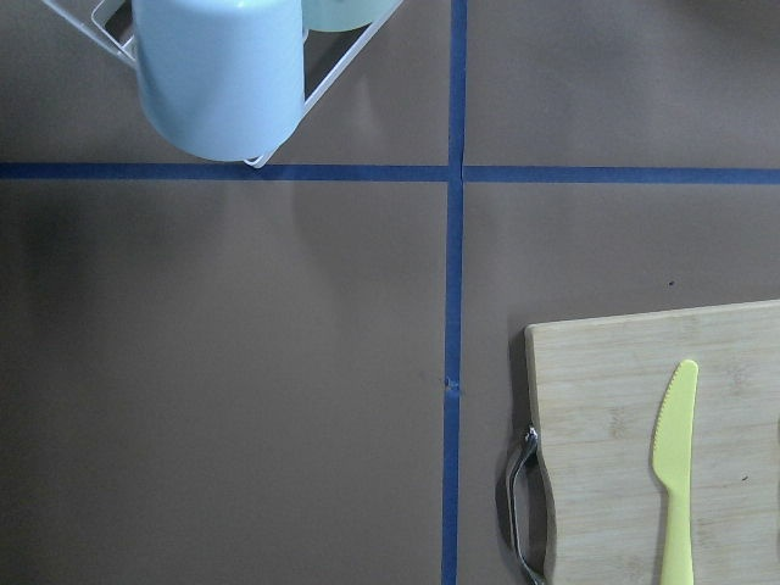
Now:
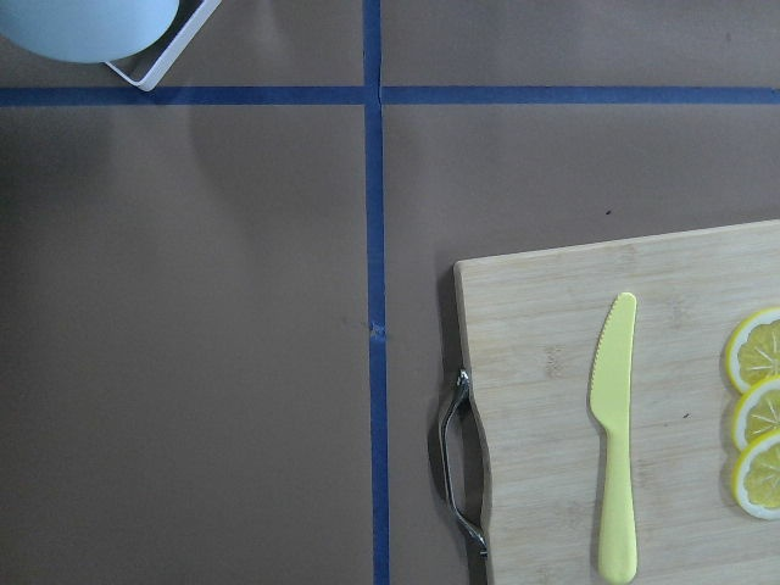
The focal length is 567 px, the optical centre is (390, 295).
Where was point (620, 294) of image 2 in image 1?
[683, 361]
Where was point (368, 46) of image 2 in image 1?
[453, 131]
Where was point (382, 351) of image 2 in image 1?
[455, 405]
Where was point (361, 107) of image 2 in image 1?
[444, 184]
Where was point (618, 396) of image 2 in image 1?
[679, 457]
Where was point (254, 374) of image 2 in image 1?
[338, 422]
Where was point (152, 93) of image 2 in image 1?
[262, 170]
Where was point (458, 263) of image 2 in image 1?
[530, 327]
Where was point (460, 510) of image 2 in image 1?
[525, 558]
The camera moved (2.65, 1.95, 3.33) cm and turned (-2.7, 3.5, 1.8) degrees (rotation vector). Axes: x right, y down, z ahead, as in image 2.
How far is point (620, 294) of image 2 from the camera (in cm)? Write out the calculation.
In image 1: (683, 361)
Lens distortion: small
Without the rotation = (683, 361) rotated by (2.7, -3.5, -1.8) degrees = (641, 324)
Parallax in y = 324 − 294 = 30 px
Pixels from centre = 324 − 295 = 29 px
Depth = (focal length × move down − pixels from centre × move ahead) / parallax = (567 × 1.95 − 29 × 3.33) / 30 = (1105.65 − 96.57) / 30 = 1009.08 / 30 = 33.6 cm
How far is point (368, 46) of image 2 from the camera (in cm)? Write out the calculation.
In image 1: (453, 131)
Lens distortion: small
Without the rotation = (453, 131) rotated by (2.7, -3.5, -1.8) degrees = (413, 101)
Parallax in y = 101 − 46 = 55 px
Pixels from centre = 101 − 295 = -194 px
Depth = (focal length × move down − pixels from centre × move ahead) / parallax = (567 × 1.95 − (-194) × 3.33) / 55 = (1105.65 − (-646.02)) / 55 = 1751.67 / 55 = 31.8 cm
